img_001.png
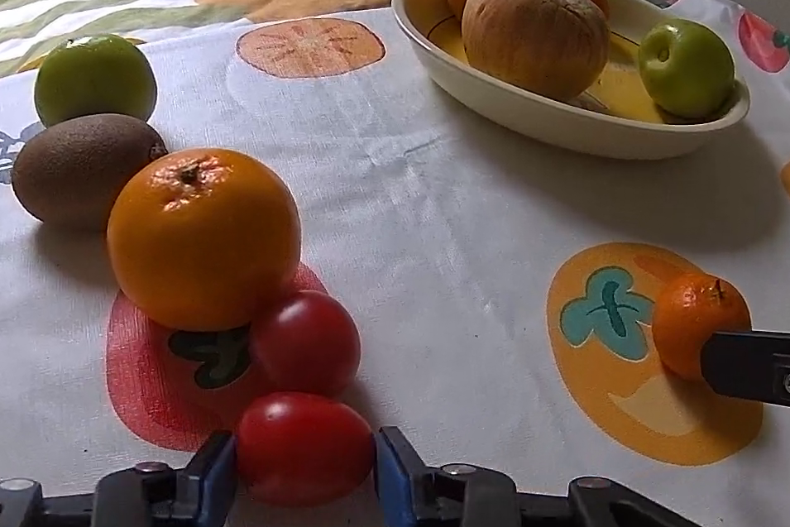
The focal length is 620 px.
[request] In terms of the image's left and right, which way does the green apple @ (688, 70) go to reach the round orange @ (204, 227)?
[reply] left
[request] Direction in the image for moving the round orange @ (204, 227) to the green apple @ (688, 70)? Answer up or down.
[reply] up
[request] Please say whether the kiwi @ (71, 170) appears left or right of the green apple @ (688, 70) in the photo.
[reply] left
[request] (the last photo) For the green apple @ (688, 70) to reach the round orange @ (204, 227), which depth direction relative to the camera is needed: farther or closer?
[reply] closer
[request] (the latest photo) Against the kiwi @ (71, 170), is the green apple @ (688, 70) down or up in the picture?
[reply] up
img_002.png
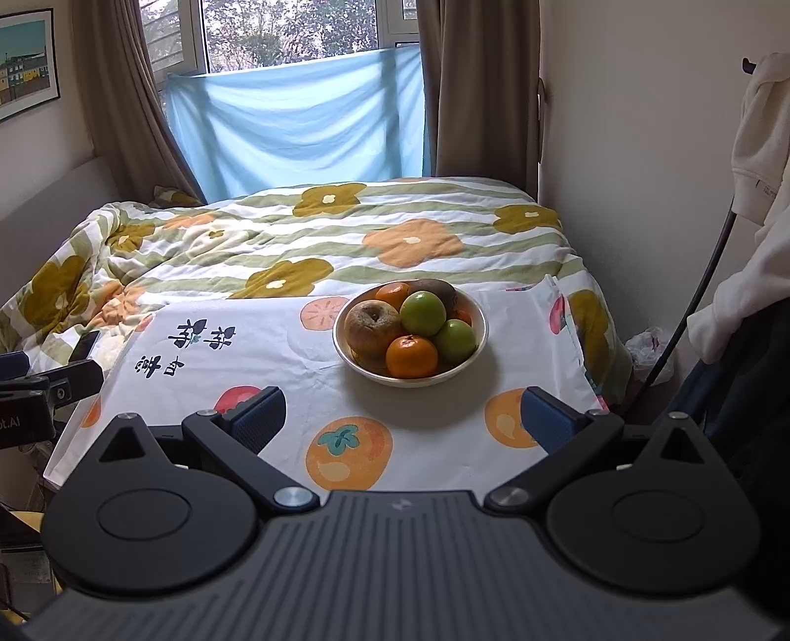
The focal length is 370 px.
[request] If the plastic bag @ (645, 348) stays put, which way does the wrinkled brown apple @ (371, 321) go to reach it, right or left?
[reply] right
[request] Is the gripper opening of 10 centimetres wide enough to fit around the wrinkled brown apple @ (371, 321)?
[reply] yep
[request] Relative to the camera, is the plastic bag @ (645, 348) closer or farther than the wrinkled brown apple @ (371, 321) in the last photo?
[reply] farther
